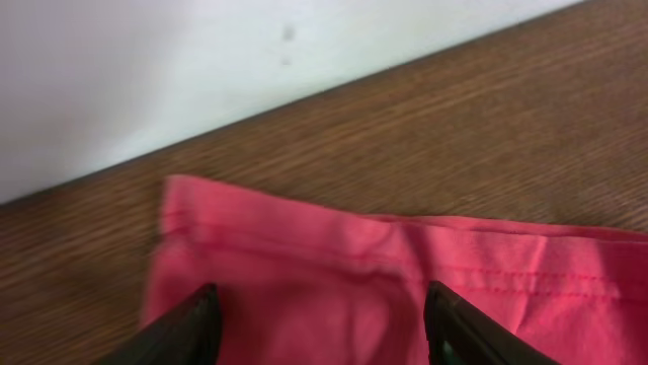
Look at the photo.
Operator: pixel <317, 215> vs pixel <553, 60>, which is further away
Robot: pixel <553, 60>
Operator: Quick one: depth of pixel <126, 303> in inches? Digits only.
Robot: 4.2
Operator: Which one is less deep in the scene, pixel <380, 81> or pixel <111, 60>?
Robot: pixel <111, 60>
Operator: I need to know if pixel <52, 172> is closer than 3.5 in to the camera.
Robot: No
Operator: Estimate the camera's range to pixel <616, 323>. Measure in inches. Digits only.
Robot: 4.0
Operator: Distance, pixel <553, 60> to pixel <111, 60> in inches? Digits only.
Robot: 6.3
